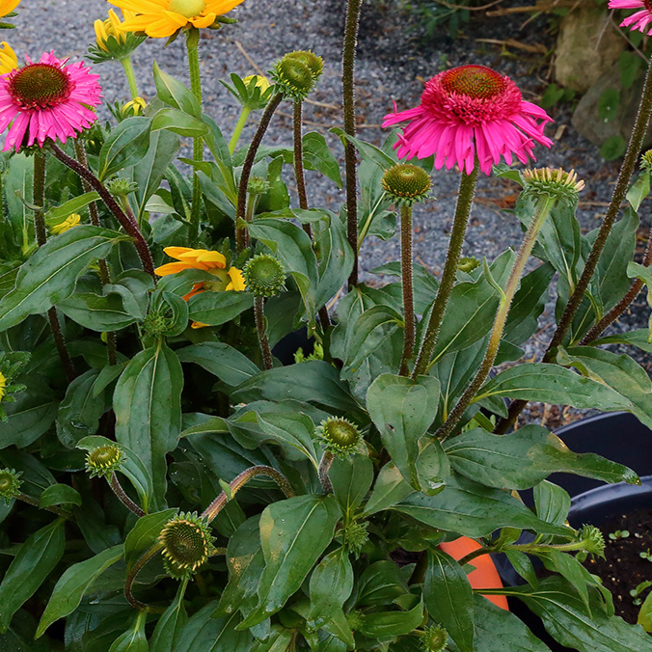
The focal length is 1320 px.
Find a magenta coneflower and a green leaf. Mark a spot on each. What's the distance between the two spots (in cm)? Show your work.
Magenta coneflower: pixel (471, 122), depth ≈ 61.2 cm
Green leaf: pixel (526, 458), depth ≈ 71.8 cm
Offset in the image plane ≈ 18.1 cm
Depth offset = 71.8 - 61.2 = 10.6 cm
Total distance = √(offset in the image plane² + depth offset²) = √(18.1² + 10.6²) = 21.0 cm
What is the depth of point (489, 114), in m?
0.611
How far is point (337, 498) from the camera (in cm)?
72.0
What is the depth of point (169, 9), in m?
0.772
